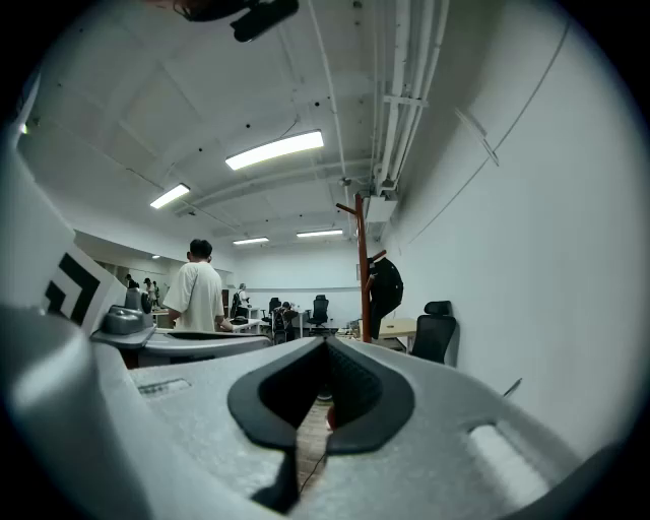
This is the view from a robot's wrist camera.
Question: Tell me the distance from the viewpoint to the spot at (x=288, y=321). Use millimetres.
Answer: Approximately 3587 mm.

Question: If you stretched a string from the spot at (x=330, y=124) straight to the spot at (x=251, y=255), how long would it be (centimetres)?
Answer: I get 533.3 cm.

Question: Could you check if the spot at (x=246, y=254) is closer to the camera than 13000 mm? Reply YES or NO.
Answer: YES

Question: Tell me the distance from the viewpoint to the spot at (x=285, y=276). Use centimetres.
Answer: It's 538.5 cm away.

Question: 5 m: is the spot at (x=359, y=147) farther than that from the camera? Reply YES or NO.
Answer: NO

